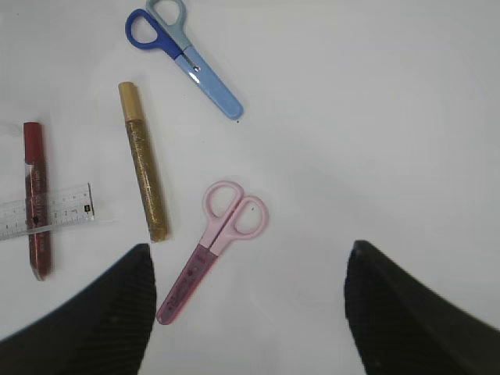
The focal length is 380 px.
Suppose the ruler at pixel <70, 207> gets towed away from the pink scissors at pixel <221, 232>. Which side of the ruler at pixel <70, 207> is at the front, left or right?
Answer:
left
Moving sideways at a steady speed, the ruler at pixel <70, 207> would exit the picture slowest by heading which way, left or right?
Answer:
right
